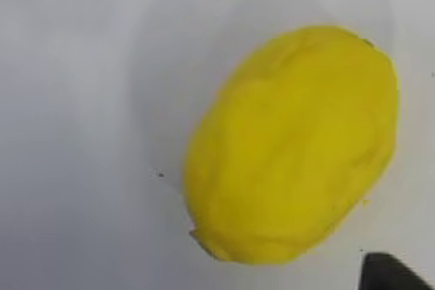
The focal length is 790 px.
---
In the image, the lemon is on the right.
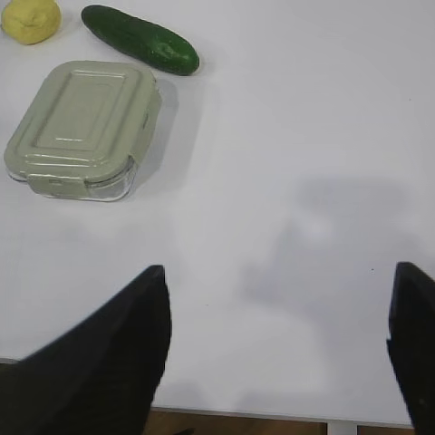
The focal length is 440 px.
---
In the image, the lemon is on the left.
